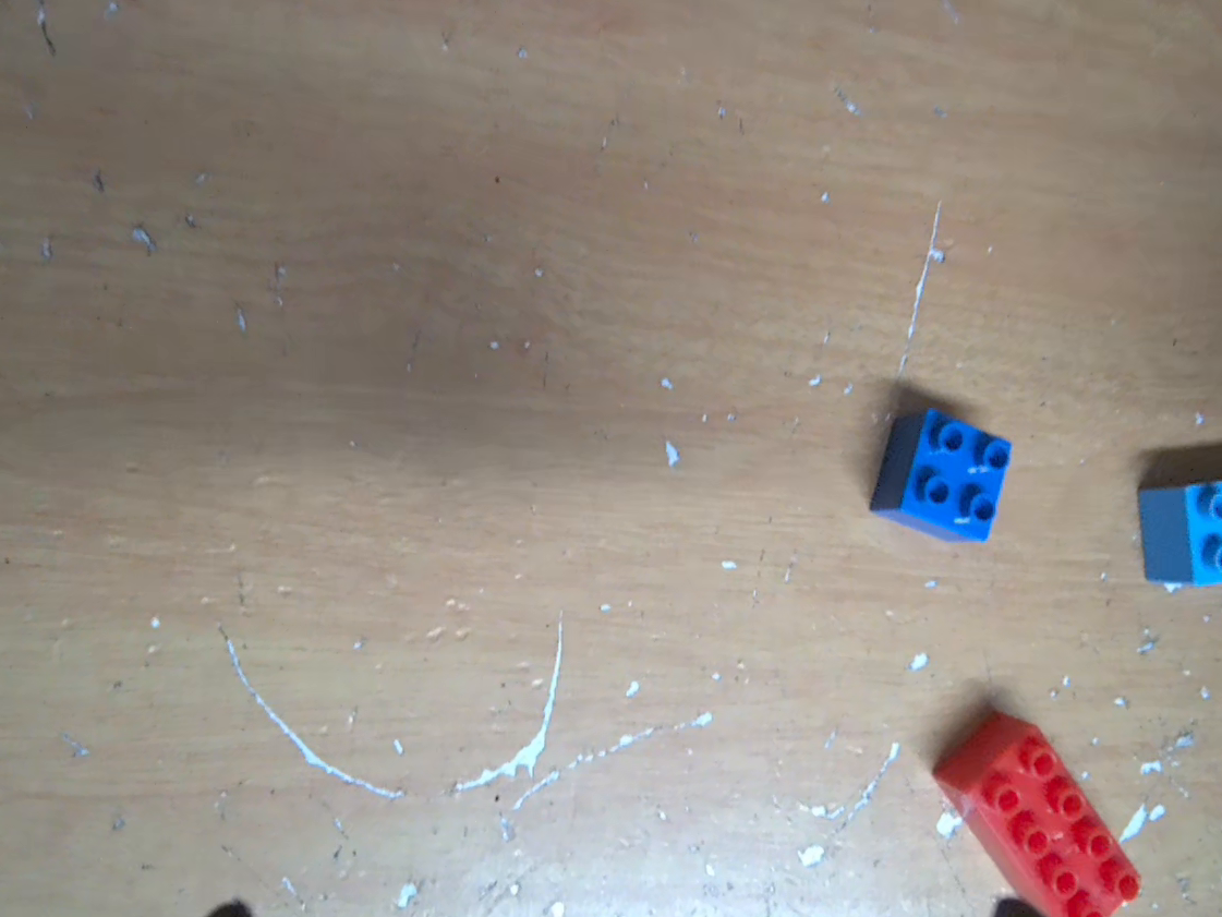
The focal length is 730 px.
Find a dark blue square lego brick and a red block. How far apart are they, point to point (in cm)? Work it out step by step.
Dark blue square lego brick: pixel (946, 465), depth ~ 23.5 cm
Red block: pixel (1005, 782), depth ~ 23.5 cm
Gap across the image ~ 9.7 cm
Depth gap = 23.5 - 23.5 = 0.0 cm
Distance = sqrt(gap across the image**2 + depth gap**2) = sqrt(9.7**2 + 0.0**2) = 9.7 cm
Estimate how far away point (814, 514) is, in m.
0.25
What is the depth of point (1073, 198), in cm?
26.6
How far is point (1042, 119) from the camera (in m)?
0.26
